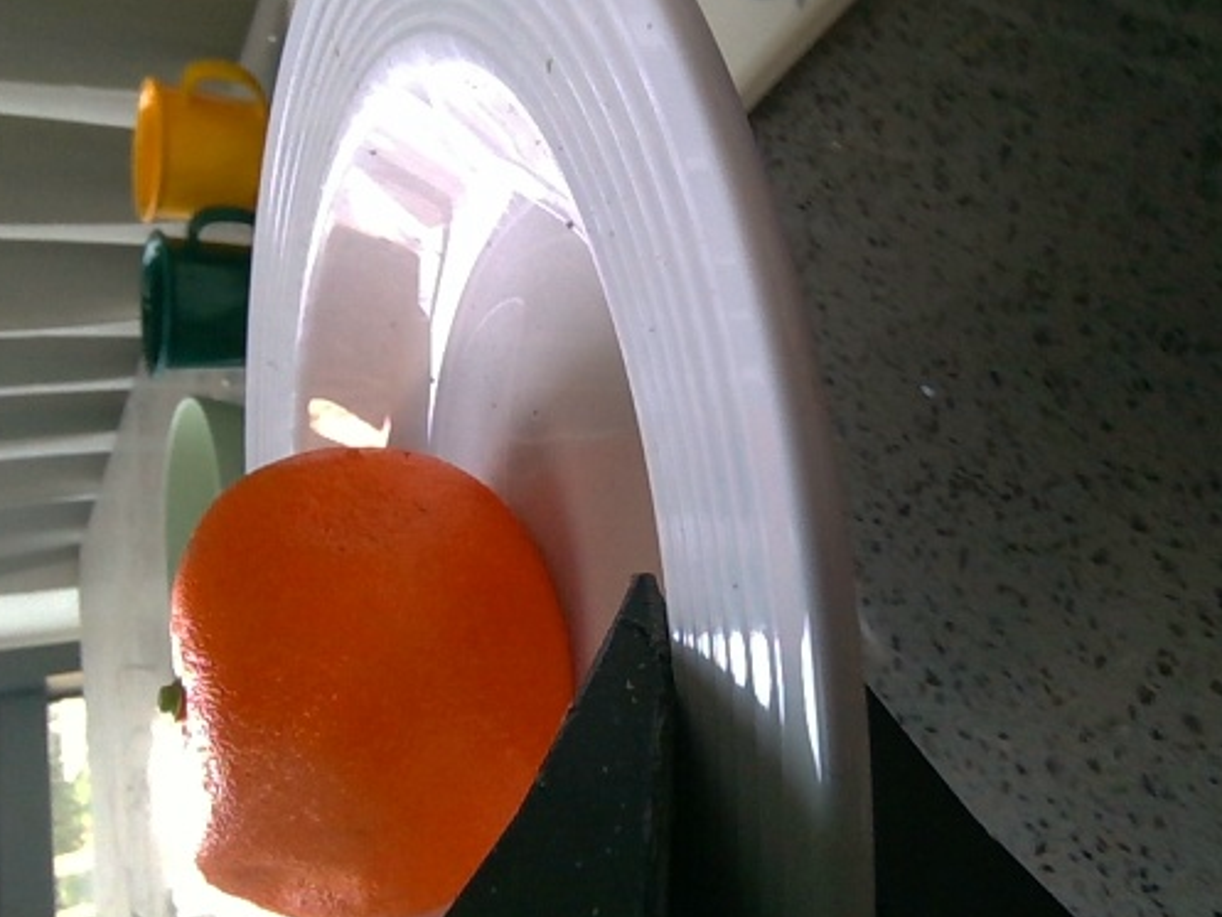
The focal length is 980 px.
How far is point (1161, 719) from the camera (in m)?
0.15
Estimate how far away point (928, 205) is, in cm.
18.2
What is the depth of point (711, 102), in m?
0.07
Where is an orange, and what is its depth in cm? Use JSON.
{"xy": [370, 630], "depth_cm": 13.5}
